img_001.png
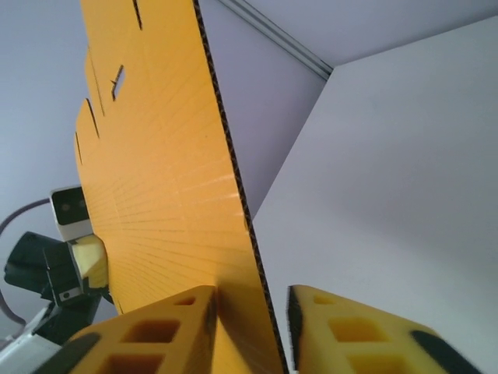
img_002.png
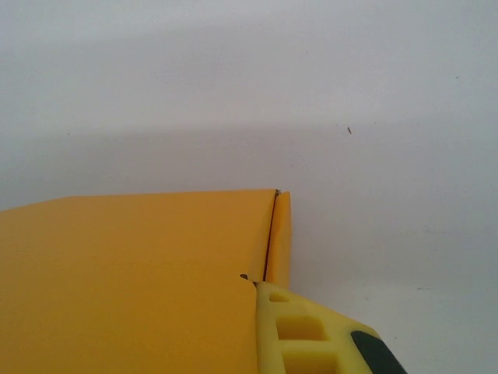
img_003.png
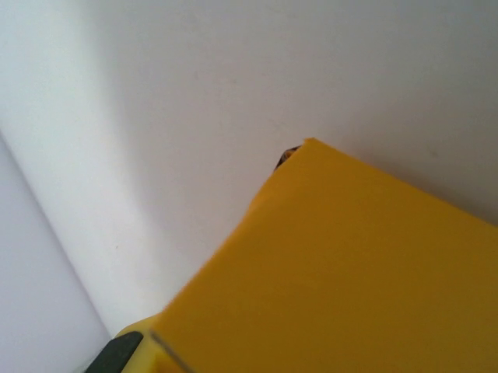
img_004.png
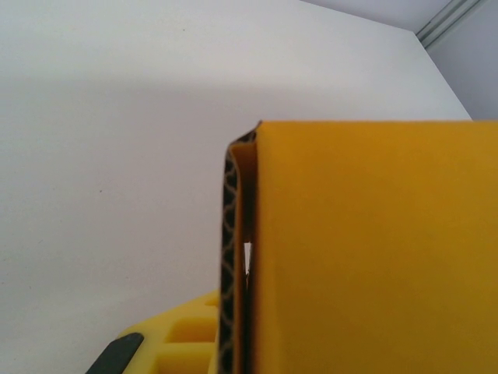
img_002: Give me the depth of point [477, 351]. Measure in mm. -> 153mm
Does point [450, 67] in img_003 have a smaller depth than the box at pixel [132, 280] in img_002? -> yes
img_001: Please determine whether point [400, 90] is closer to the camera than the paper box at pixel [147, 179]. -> no
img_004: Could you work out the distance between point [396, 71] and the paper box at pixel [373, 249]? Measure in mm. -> 536mm
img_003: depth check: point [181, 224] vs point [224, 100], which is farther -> point [181, 224]
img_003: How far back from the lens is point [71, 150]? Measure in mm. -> 185mm
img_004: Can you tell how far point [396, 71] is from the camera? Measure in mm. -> 499mm
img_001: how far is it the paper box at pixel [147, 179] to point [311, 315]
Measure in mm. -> 93mm
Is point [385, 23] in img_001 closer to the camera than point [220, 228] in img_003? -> no
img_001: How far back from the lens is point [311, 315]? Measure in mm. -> 71mm
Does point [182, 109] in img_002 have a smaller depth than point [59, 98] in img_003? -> no
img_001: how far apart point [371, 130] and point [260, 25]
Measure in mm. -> 426mm
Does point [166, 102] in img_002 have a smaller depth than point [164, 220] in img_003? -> no
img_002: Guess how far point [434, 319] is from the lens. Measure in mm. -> 161mm
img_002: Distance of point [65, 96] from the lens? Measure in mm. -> 260mm
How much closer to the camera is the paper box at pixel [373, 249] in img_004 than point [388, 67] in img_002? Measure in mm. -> 158mm
